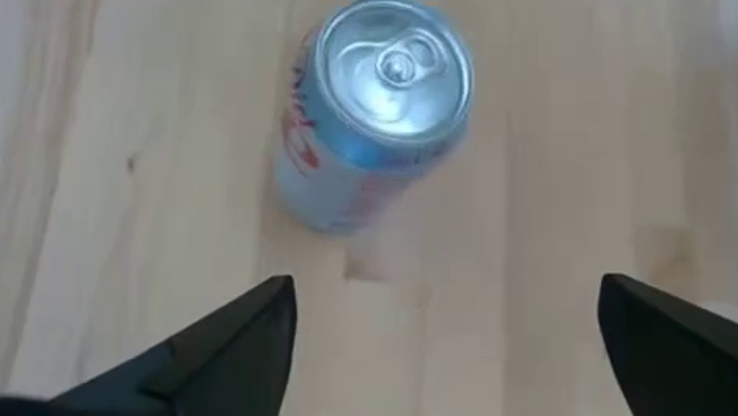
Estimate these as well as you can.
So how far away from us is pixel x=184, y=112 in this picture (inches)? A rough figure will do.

11 in.

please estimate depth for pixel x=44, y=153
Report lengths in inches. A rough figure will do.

10 in.

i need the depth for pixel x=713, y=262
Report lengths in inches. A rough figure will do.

13 in.

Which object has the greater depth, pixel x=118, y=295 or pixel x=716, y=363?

Pixel x=118, y=295.

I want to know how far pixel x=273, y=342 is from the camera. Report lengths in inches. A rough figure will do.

4 in.

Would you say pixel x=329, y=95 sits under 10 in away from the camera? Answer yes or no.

Yes.

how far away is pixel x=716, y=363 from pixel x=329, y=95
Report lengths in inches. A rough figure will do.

5 in.

